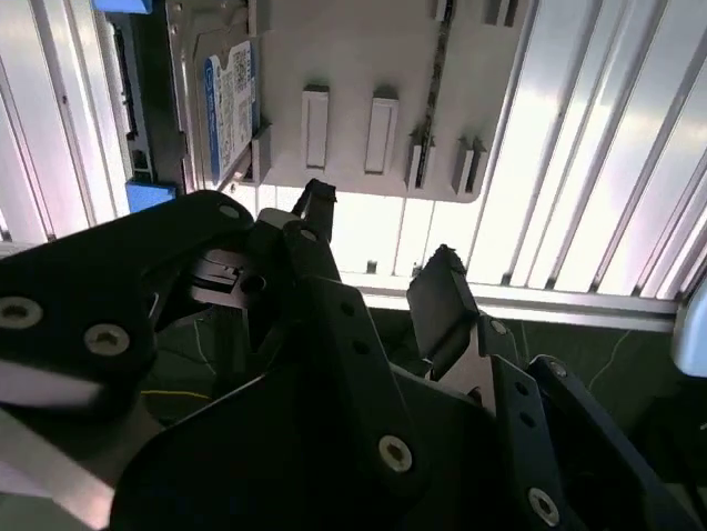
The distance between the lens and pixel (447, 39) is 0.279 metres.
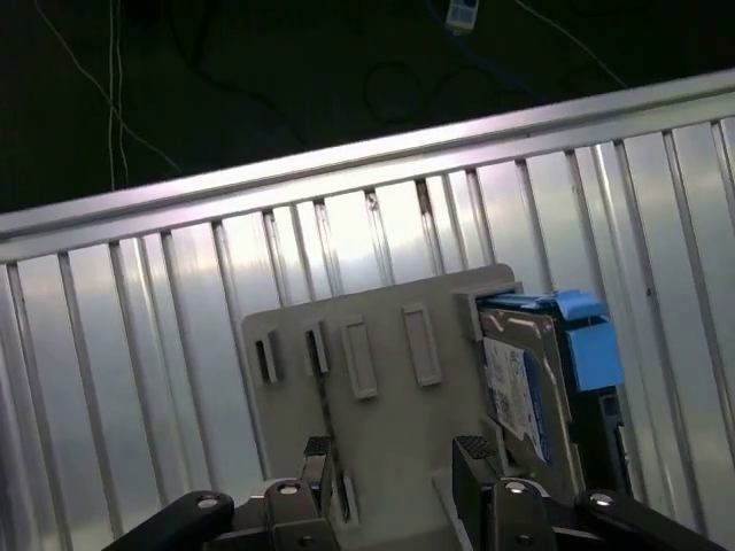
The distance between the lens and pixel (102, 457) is 0.341 metres.
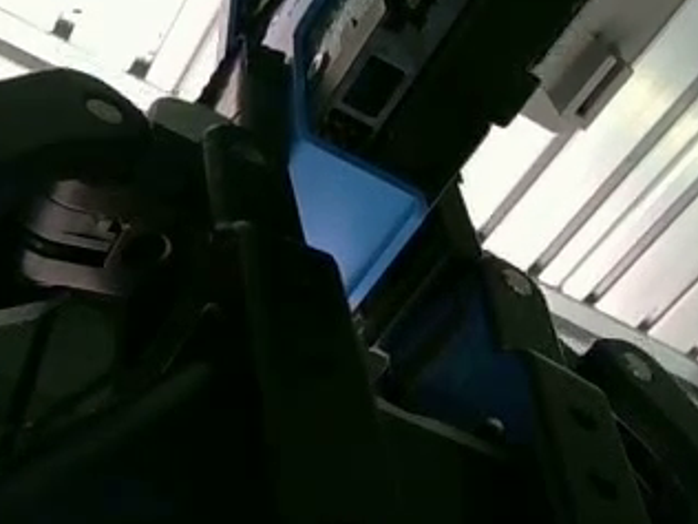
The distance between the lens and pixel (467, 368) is 0.117 metres.
